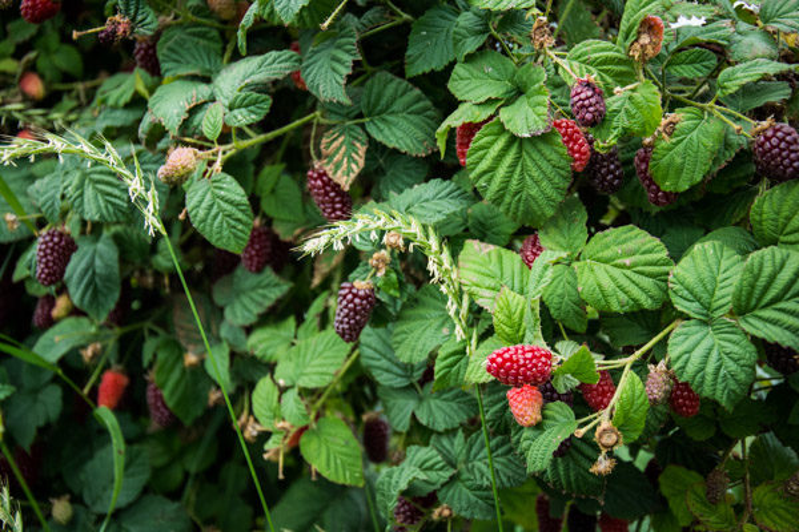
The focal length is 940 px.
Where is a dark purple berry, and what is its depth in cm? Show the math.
Position in the image: (353, 309)
Edges: (345, 341), (361, 282)
Apparent span = √((361 − 345)² + (341 − 282)²) = 61 px
Physical span ≈ 3.4 cm
Distance = focal length × physical span / apparent span = 940 × 3.4 / 61 = 52.4 cm
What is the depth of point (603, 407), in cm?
47.7
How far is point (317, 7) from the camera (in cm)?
55.3
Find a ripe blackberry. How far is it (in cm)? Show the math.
Position in the image: (521, 365)
Edges: (486, 365), (551, 365)
Apparent span = 551 − 486 = 65 px
Physical span ≈ 3.1 cm
Distance = focal length × physical span / apparent span = 940 × 3.1 / 65 = 44.8 cm
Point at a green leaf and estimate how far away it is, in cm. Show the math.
Position in the image: (520, 172)
Edges: (472, 142), (562, 198)
Apparent span = √((562 − 472)² + (198 − 142)²) = 106 px
Physical span ≈ 5.7 cm
Distance = focal length × physical span / apparent span = 940 × 5.7 / 106 = 50.5 cm
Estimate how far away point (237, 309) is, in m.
0.679
